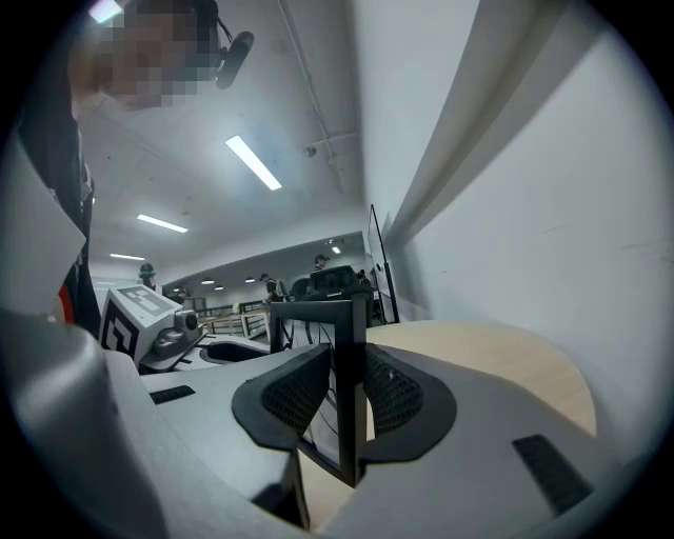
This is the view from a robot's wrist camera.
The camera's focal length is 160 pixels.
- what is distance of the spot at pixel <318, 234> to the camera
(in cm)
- It's about 357.2 cm away.
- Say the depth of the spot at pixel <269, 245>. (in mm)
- Its depth is about 3752 mm.
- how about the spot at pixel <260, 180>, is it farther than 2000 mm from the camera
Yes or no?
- Yes.
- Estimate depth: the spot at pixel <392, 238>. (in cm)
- Maybe 194.7 cm.
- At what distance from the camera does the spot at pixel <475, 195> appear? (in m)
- Roughly 0.492 m from the viewpoint.
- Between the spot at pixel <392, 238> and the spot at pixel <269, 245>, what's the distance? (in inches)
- The distance is about 119.6 in.
